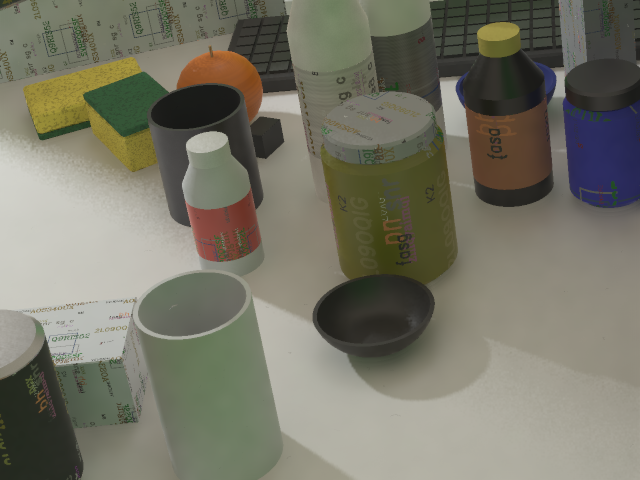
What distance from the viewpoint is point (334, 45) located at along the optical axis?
3.820 feet

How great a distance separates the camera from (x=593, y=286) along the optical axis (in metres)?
1.101

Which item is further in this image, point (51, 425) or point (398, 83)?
point (398, 83)

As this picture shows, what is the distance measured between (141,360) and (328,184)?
0.570ft

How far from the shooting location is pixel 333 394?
1.044 meters

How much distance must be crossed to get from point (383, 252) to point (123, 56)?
50.7cm

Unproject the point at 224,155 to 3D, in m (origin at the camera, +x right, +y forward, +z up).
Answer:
(-0.067, 1.139, 0.059)

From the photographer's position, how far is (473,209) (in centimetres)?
120.6

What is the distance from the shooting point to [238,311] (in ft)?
3.224

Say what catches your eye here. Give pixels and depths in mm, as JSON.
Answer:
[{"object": "mug", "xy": [209, 376], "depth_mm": 936}, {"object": "block", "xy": [266, 136], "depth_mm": 1312}]

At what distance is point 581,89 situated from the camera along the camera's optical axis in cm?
113.6

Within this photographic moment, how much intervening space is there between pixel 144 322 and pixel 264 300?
7.60 inches

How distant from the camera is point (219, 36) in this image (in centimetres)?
153.1

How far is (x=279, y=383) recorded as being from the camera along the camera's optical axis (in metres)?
1.063

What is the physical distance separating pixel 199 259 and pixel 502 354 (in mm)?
253

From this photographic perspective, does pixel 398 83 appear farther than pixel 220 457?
Yes

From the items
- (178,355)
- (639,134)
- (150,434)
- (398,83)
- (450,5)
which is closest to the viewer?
(178,355)

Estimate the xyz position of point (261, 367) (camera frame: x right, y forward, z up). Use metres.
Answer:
(-0.035, 0.964, -0.075)
